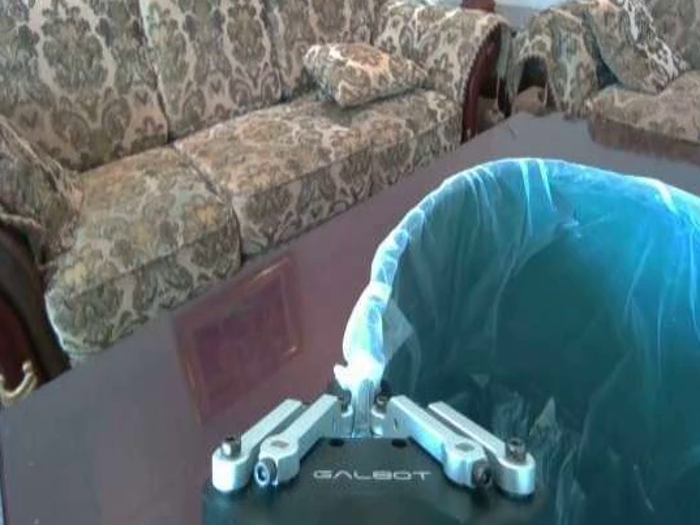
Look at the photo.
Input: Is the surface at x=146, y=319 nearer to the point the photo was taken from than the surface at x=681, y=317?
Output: no
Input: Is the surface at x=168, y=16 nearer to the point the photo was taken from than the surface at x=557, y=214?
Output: no
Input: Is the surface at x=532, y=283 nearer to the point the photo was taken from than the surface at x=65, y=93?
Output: yes
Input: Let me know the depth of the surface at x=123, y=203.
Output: The depth is 1283 millimeters.
